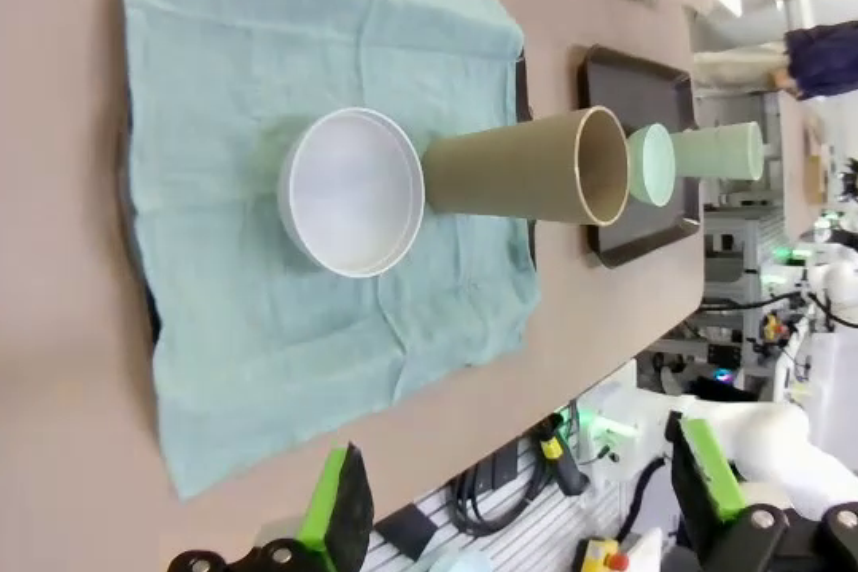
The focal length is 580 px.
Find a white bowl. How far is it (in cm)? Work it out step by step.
Location: (351, 187)
Endpoints: (351, 109), (351, 276)
Apparent size = 276 - 109 = 167 px
Physical size ≈ 12.1 cm
Distance from the camera = focal length * physical size / apparent size = 580 * 12.1 / 167 = 42.0 cm
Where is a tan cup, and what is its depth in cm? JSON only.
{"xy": [556, 168], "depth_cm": 39.3}
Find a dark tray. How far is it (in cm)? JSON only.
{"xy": [643, 91], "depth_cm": 88.9}
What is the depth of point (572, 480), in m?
0.968
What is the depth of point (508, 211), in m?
0.451
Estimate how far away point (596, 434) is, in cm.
105.2
